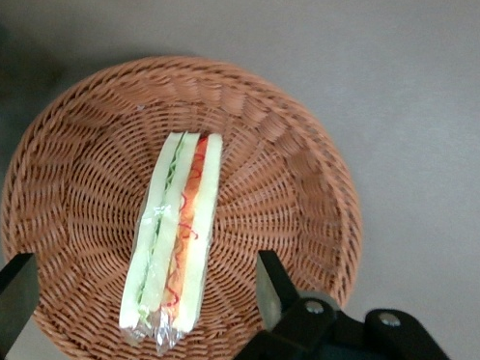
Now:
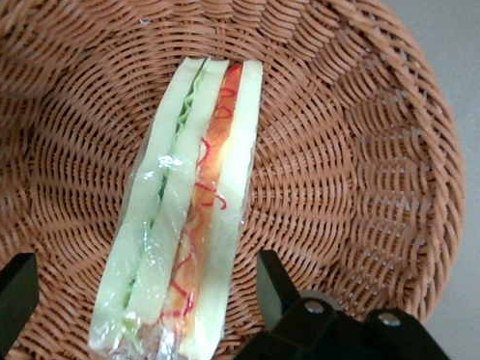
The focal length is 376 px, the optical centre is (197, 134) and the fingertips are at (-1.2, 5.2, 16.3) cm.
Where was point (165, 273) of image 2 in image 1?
[162, 281]
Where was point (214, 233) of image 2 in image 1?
[191, 254]
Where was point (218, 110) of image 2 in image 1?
[193, 171]
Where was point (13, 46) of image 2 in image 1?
[54, 135]
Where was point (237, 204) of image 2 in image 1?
[205, 234]
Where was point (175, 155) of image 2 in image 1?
[165, 206]
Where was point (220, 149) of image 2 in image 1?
[193, 199]
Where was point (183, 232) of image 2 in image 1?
[172, 255]
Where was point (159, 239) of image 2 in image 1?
[157, 261]
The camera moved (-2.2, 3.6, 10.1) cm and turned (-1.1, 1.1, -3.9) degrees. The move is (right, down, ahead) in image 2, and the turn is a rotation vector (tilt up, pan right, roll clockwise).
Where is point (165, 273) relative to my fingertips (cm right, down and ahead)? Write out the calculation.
Same point in image 1: (162, 281)
Lens distortion: small
Without the rotation = (162, 281) rotated by (1.1, -1.1, 3.9) degrees = (145, 270)
Disparity in x = 145 - 165 = -20 px
Pixels from centre = 145 - 197 = -52 px
Depth = (focal length · move right - pixels from centre · move ahead) / disparity = (376 · (-2.2) - (-52) · 10.1) / (-20) = (-827.2 - (-525.2)) / (-20) = -302 / (-20) = 15.1 cm
Right of the camera = (x - centre x) · depth / focal length = (165 - 197) · 15.1 / 376 = -1.3 cm
Down from the camera = (y - centre y) · depth / focal length = (273 - 134) · 15.1 / 376 = 5.6 cm
Offset = (right, down, depth) - fingertips = (-1.3, 5.6, 15.1) - (-1.2, 5.2, 16.3) = (-0.1, 0.4, -1.2) cm
Between the fingers? yes
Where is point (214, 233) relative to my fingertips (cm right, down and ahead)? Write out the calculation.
Same point in image 1: (191, 254)
Lens distortion: small
Without the rotation = (191, 254) rotated by (1.1, -1.1, 3.9) degrees = (176, 245)
Disparity in x = 176 - 214 = -38 px
Pixels from centre = 176 - 197 = -21 px
Depth = (focal length · move right - pixels from centre · move ahead) / disparity = (376 · (-2.2) - (-21) · 10.1) / (-38) = (-827.2 - (-212.1)) / (-38) = -615.1 / (-38) = 16.2 cm
Right of the camera = (x - centre x) · depth / focal length = (214 - 197) · 16.2 / 376 = 0.7 cm
Down from the camera = (y - centre y) · depth / focal length = (233 - 134) · 16.2 / 376 = 4.3 cm
Offset = (right, down, depth) - fingertips = (0.7, 4.3, 16.2) - (-1.2, 5.2, 16.3) = (1.9, -0.9, -0.1) cm
Between the fingers? yes
